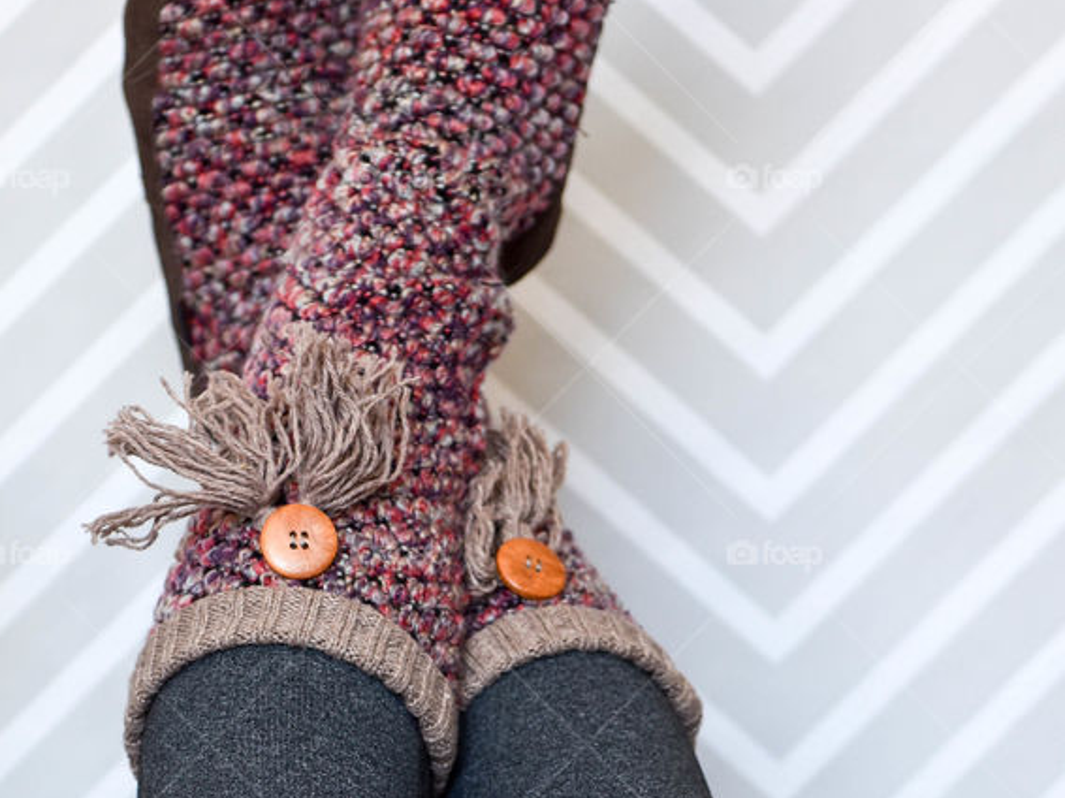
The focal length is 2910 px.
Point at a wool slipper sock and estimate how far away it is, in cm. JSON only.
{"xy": [413, 221], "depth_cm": 104.2}
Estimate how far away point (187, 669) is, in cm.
95.1
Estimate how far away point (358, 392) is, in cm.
98.7
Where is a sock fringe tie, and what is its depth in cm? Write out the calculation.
Pixel: (266, 441)
Opposite edges: (87, 522), (405, 398)
Size in pixels = √((405 - 87)² + (522 - 398)²) = 341 px
True size ≈ 11.5 cm
Depth = focal length · true size / size in pixels = 2910 · 11.5 / 341 = 98.1 cm
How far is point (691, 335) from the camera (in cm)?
124.7
